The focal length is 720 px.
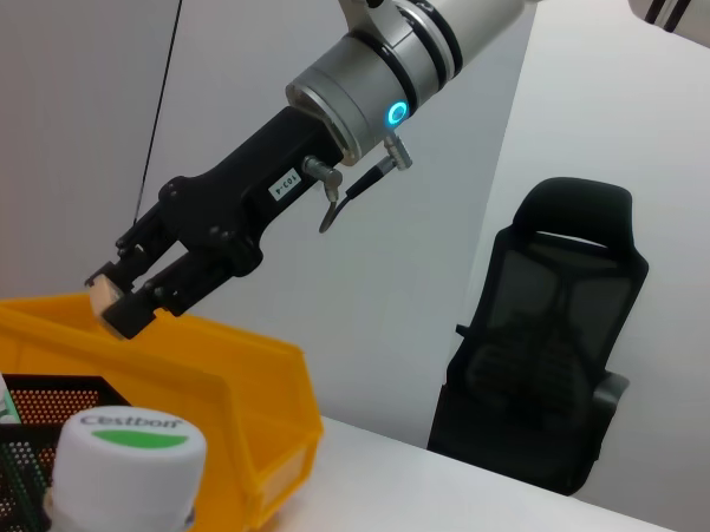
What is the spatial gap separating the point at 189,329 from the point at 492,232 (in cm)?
197.9

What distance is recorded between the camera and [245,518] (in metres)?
0.443

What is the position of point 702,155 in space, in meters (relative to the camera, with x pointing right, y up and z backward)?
(1.100, 0.353, -2.317)

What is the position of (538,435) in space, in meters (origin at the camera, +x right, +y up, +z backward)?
(0.542, -0.504, -2.152)

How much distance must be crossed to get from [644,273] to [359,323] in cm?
164.7

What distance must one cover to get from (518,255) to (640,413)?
662 mm

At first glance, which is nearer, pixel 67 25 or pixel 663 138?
pixel 67 25

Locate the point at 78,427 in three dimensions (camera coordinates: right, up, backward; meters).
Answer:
(-0.060, -0.035, -0.157)

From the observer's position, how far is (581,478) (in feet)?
6.254

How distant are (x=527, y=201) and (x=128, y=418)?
2313mm

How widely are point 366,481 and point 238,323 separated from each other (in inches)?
11.13

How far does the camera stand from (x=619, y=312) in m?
2.222

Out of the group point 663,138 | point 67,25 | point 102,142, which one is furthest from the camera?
point 663,138

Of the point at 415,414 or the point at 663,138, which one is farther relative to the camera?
the point at 663,138

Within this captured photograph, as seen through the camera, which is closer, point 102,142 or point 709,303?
point 102,142

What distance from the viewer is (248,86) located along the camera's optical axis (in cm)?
83.6

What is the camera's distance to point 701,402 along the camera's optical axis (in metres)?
2.378

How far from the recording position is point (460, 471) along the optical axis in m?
0.741

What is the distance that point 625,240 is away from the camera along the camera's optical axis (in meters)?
2.236

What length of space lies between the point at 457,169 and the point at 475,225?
67 millimetres

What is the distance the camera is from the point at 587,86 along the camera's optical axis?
237.1 centimetres

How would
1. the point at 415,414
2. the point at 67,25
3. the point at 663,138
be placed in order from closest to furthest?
the point at 67,25
the point at 415,414
the point at 663,138

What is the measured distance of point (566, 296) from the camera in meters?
2.301
